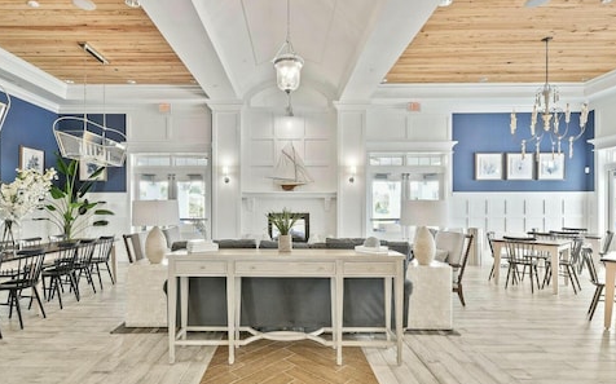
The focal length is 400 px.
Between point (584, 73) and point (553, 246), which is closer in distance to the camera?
point (553, 246)

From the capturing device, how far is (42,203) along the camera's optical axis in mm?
7051

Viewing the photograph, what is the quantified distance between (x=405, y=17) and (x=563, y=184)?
6607mm

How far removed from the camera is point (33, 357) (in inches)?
133

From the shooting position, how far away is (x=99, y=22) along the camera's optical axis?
486cm

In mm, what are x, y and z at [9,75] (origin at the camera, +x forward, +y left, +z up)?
(6117, 4819, 1879)

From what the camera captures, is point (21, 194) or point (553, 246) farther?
point (553, 246)

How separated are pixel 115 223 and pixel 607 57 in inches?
374

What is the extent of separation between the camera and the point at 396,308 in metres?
3.44

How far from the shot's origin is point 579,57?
6.61 m

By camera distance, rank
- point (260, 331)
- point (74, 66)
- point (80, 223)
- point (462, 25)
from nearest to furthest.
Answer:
point (260, 331) → point (462, 25) → point (74, 66) → point (80, 223)

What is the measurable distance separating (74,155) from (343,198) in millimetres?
4903

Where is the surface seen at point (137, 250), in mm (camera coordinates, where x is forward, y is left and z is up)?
(5604, 2454, -837)

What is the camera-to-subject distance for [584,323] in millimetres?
4674

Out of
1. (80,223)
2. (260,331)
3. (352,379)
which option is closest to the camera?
(352,379)

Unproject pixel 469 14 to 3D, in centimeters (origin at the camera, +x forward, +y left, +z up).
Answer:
(494, -194, 215)

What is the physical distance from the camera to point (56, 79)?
7228mm

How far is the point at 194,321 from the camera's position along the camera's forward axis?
398 centimetres

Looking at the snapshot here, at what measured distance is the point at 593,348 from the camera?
3.92 metres

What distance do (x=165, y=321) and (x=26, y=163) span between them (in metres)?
4.87

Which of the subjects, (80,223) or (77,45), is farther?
(80,223)

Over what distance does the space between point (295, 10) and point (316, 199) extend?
13.5ft

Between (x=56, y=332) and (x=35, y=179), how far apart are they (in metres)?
2.04
